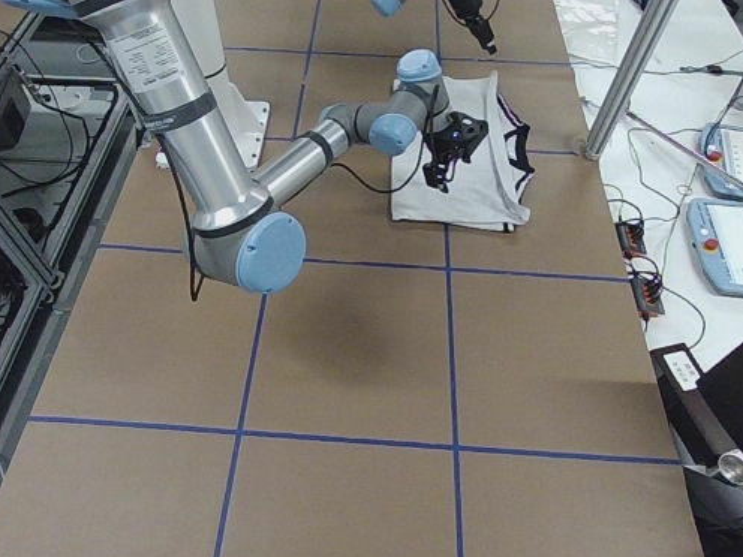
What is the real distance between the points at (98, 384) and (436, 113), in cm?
83.9
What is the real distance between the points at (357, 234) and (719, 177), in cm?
101.7
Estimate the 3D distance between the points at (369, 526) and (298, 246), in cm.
49.6
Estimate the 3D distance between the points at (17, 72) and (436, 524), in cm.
188.8
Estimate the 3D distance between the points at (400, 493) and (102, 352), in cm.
64.7
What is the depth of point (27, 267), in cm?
201.8
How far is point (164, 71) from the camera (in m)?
0.63
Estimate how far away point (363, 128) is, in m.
1.02
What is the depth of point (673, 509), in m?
0.95
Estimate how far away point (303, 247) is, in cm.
79.9
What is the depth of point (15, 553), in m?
0.91
